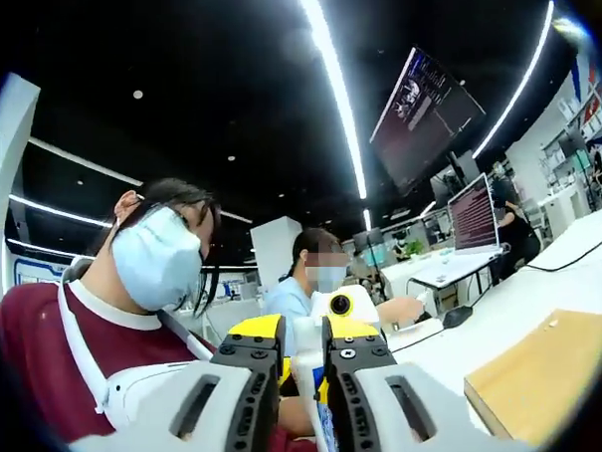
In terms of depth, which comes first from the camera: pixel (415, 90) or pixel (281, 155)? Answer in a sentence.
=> Pretty sure it's pixel (415, 90).
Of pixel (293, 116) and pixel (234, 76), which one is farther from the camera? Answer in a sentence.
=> The farther one is pixel (293, 116).
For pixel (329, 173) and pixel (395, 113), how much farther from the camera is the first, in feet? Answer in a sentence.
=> That's about 9.8 feet.
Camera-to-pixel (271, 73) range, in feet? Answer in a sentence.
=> The camera is 5.5 feet from pixel (271, 73).
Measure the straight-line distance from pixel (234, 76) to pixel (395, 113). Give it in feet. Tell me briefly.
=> 5.6 feet or so.
